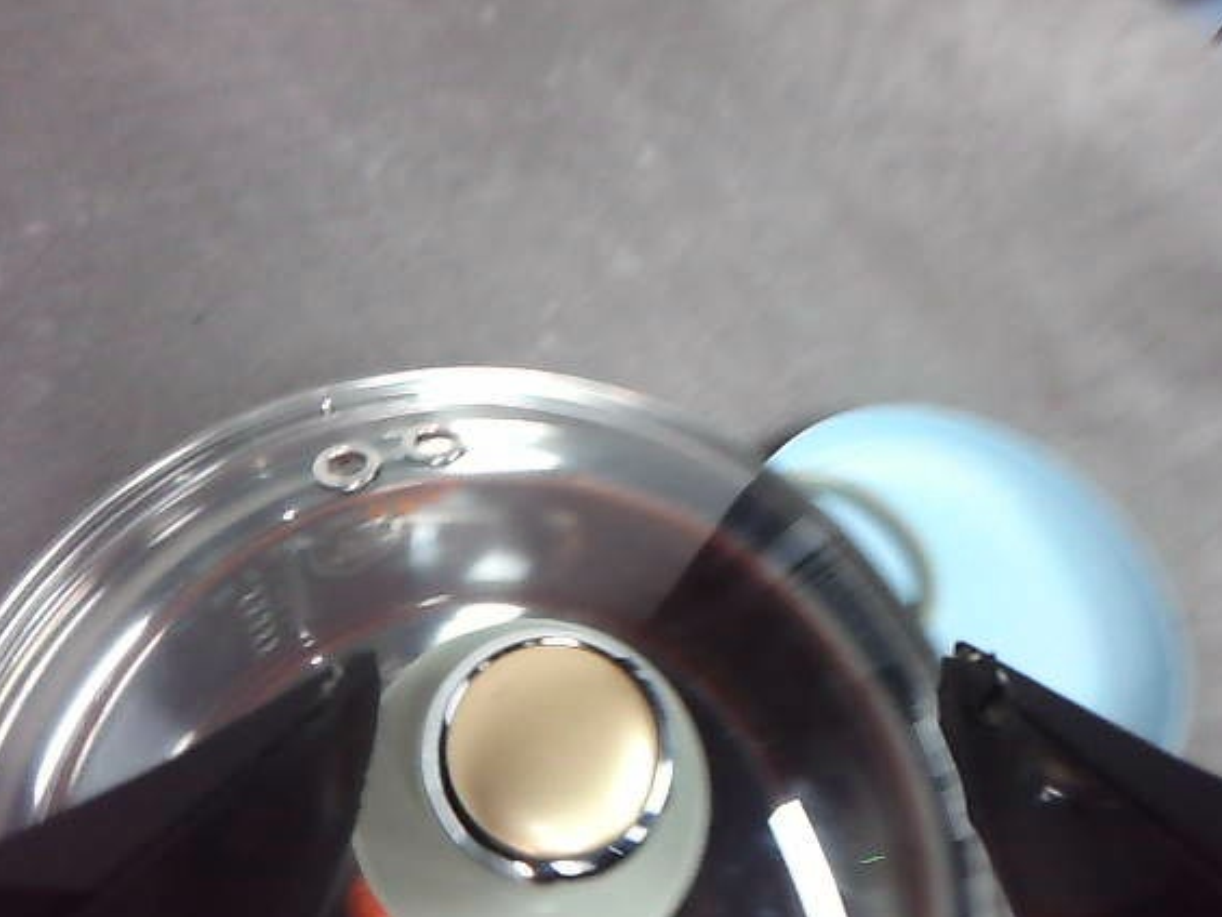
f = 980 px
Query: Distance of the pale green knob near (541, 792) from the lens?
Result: 17.5 centimetres.
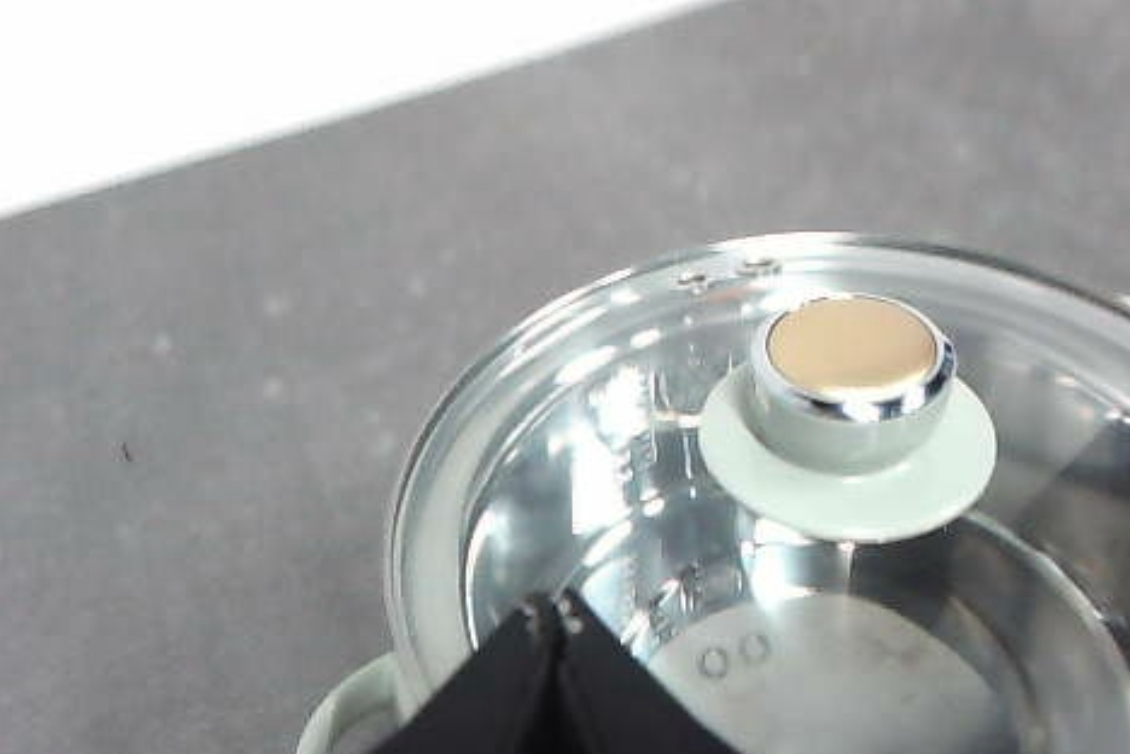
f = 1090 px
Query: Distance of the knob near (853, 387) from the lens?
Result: 24.3 centimetres.
